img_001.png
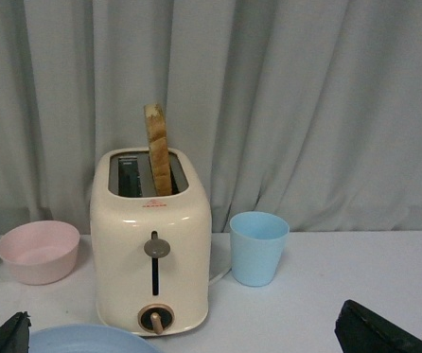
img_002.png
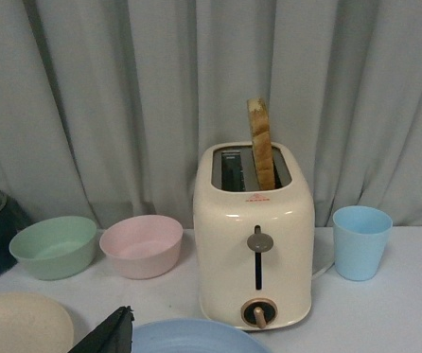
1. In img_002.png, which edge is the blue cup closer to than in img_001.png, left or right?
right
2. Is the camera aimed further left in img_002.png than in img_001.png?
yes
